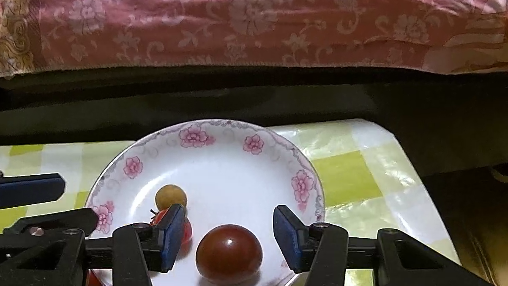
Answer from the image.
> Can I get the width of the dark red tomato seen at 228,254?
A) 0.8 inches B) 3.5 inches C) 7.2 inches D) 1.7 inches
D
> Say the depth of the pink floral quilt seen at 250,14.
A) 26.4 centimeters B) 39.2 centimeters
A
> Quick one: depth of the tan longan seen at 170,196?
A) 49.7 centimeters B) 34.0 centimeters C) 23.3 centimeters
C
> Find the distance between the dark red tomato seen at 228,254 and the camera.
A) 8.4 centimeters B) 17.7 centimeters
B
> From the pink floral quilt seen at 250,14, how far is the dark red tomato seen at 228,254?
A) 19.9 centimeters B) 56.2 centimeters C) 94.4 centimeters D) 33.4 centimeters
A
